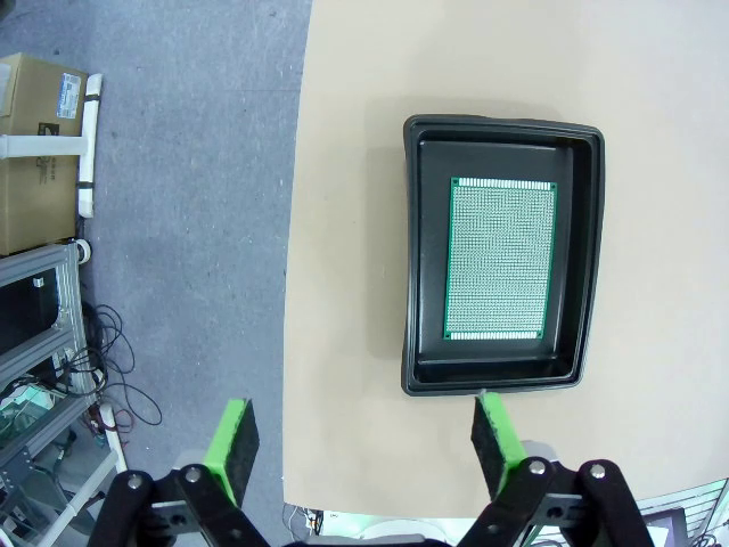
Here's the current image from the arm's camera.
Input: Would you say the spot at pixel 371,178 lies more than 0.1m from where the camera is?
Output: Yes
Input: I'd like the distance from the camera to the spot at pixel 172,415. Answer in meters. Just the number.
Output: 1.379
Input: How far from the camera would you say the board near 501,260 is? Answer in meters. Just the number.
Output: 0.286
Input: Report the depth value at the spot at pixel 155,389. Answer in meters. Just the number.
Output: 1.354
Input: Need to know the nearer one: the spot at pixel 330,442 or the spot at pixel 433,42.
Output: spot at pixel 433,42
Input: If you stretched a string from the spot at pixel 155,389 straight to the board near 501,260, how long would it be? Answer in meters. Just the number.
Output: 1.446
